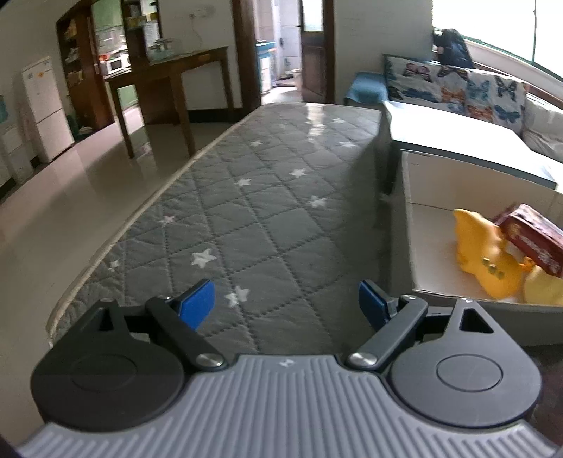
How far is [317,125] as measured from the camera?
1.647 ft

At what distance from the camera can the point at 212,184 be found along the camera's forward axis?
13.93 inches

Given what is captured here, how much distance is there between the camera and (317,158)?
39.4 centimetres

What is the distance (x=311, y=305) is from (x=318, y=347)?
38mm

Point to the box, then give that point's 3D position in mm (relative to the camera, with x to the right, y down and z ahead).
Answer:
(443, 190), at (187, -36, 277)

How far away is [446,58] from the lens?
4.527 ft

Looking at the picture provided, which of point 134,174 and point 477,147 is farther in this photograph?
point 134,174

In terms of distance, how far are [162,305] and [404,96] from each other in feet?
6.164

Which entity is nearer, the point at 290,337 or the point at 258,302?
the point at 290,337

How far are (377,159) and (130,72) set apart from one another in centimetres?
203.8

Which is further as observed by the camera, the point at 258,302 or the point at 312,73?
the point at 312,73

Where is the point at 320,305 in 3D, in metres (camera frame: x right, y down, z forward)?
(0.027, 0.069, 0.207)

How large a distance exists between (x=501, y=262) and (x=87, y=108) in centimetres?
444.2

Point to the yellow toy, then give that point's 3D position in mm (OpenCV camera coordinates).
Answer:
[486, 257], at (174, 33, 182)

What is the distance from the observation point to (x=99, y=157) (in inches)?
87.03

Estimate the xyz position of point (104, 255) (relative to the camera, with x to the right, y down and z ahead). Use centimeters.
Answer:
(-21.7, 4.1, 25.5)

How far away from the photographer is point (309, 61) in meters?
2.435

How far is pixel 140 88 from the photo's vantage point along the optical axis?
2.419m

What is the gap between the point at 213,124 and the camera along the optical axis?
2.445 metres
